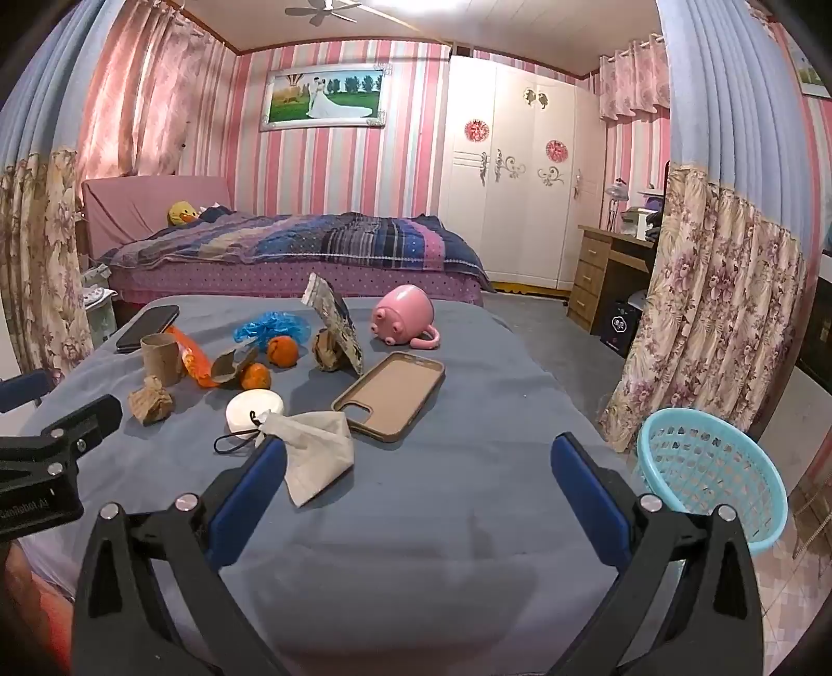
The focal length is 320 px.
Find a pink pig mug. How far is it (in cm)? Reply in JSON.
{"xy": [403, 315], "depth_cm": 43.8}
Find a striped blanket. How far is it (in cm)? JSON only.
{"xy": [359, 240], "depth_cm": 132.1}
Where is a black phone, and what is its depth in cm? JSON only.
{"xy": [154, 320], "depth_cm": 42.1}
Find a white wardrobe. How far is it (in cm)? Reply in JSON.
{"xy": [524, 137], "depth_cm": 226.1}
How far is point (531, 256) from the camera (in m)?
2.703
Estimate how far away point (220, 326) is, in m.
0.439
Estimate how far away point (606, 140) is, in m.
2.238
